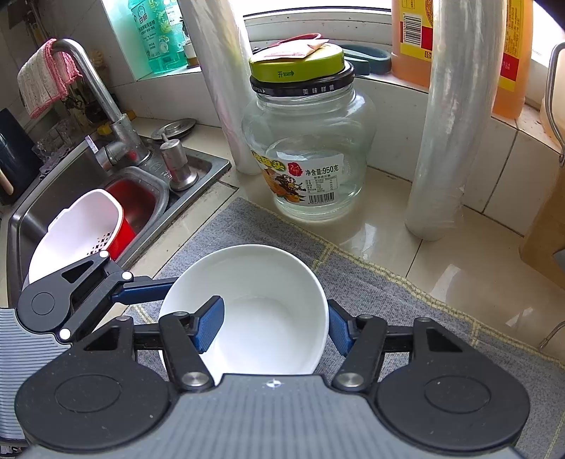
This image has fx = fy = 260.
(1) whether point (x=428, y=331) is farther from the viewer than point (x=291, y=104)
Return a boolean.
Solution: false
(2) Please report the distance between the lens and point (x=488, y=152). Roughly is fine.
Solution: approx. 17 centimeters
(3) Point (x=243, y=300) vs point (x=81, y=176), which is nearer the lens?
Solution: point (x=243, y=300)
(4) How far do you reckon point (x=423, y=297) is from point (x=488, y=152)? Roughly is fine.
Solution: approx. 15 centimeters
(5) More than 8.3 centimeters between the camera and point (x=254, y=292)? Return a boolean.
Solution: true
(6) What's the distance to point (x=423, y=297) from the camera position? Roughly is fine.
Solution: approx. 18 centimeters
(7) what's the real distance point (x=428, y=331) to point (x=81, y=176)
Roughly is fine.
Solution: approx. 85 centimeters
